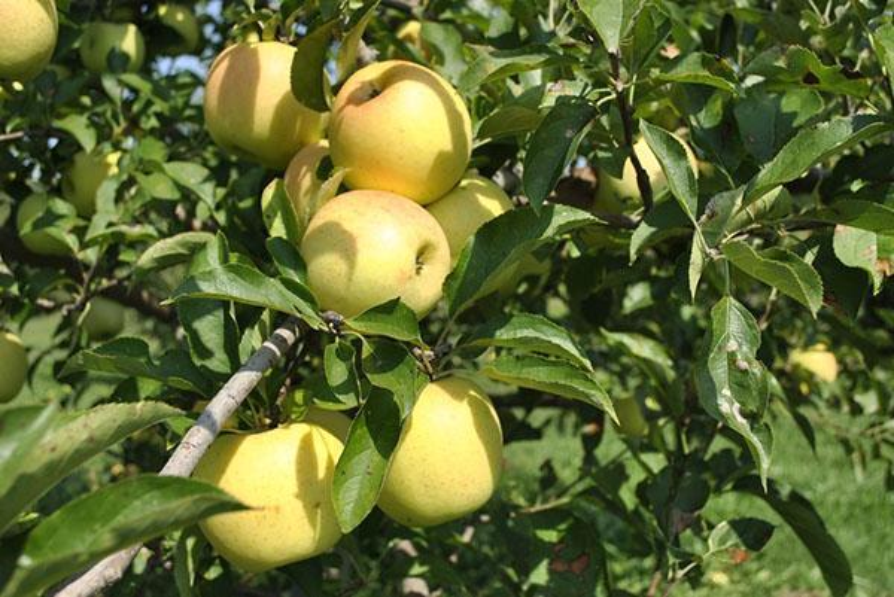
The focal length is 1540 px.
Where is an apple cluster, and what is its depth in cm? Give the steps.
Pixel: (356, 274)
Opposite edges: (330, 547), (361, 69)
Apparent span = sqrt((361 - 330)**2 + (547 - 69)**2) = 479 px
Real span ~ 23.9 cm
Depth = focal length * real span / apparent span = 1540 * 23.9 / 479 = 76.8 cm
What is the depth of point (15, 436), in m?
0.523
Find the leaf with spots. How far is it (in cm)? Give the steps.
Pixel: (736, 378)
Opposite edges: (720, 299), (765, 483)
Apparent span = sqrt((765 - 720)**2 + (483 - 299)**2) = 189 px
Real span ~ 8.7 cm
Depth = focal length * real span / apparent span = 1540 * 8.7 / 189 = 70.9 cm
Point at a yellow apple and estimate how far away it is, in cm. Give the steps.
Pixel: (273, 495)
Opposite edges: (249, 570), (297, 423)
Apparent span = sqrt((297 - 249)**2 + (570 - 423)**2) = 155 px
Real span ~ 7.4 cm
Depth = focal length * real span / apparent span = 1540 * 7.4 / 155 = 73.5 cm
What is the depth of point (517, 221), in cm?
75.5
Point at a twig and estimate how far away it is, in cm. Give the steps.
Pixel: (629, 131)
Opposite edges: (611, 52), (648, 212)
Apparent span = sqrt((648 - 611)**2 + (212 - 52)**2) = 164 px
Real span ~ 8.6 cm
Depth = focal length * real span / apparent span = 1540 * 8.6 / 164 = 80.8 cm
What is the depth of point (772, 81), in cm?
82.7
